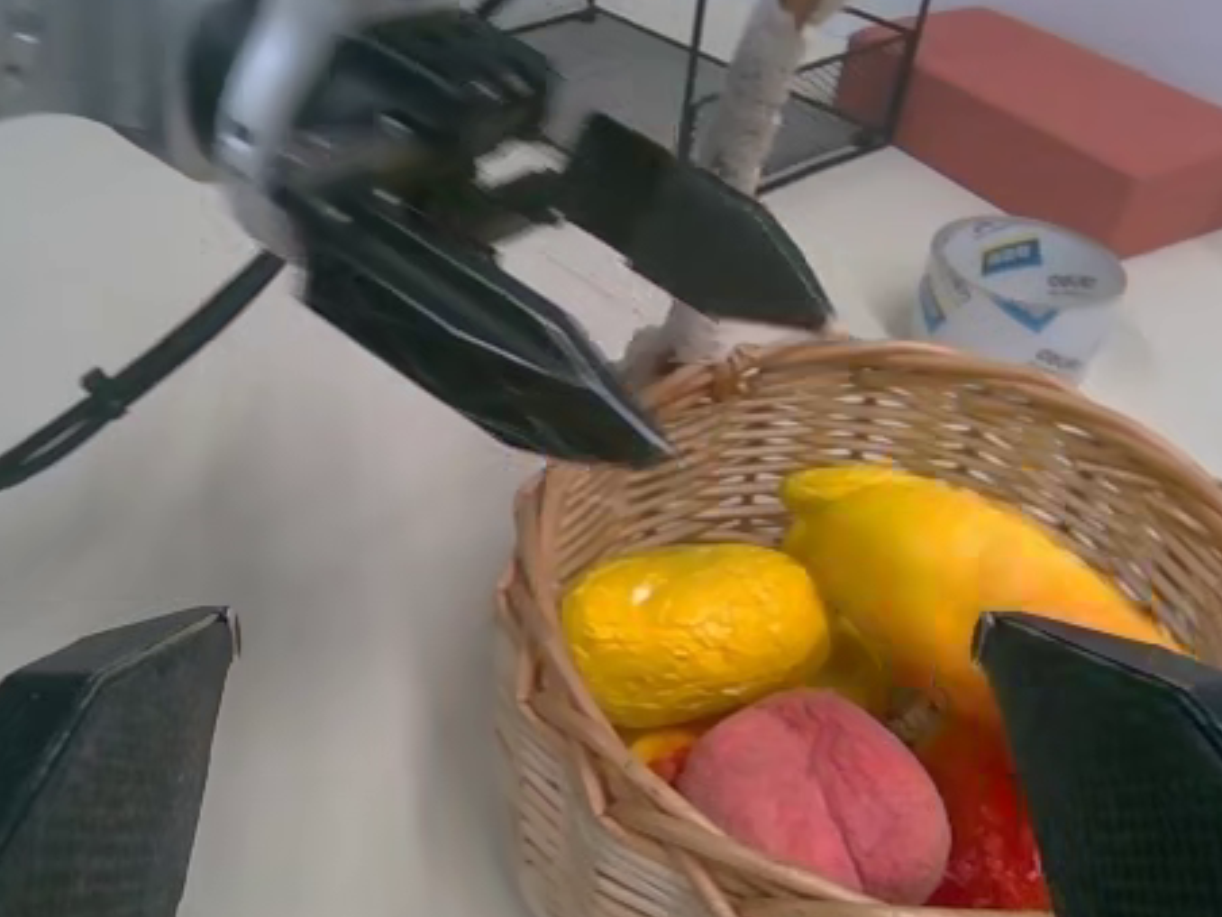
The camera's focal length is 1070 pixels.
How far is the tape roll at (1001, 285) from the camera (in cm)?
45.0
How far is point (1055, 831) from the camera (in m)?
0.09
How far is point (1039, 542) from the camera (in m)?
0.28
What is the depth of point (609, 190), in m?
0.24
